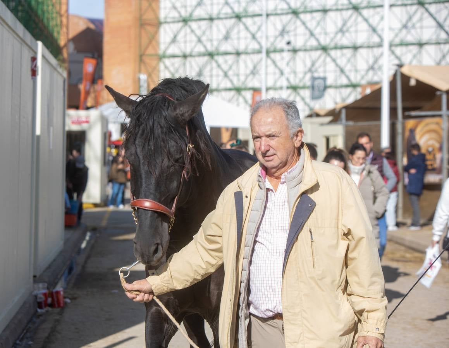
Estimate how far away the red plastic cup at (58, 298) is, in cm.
803.1
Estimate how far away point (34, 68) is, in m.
7.90
